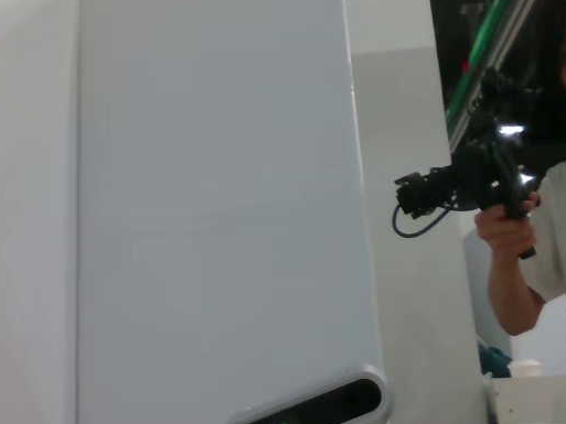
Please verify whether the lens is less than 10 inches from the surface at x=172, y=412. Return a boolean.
false
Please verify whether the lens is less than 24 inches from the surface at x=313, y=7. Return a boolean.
false
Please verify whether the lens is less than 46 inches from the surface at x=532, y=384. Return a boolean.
false
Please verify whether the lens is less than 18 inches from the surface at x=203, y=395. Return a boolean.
false
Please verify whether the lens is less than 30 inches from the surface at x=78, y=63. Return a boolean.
false
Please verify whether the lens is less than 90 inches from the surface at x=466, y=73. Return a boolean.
false
